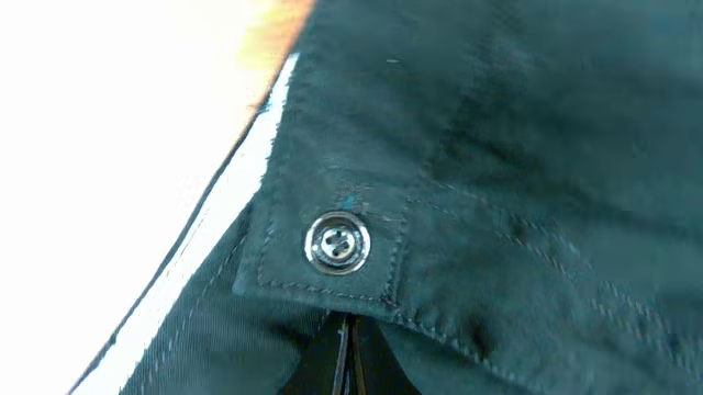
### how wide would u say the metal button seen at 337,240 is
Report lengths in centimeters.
1.7cm

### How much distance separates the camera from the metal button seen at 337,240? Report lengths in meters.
0.095m

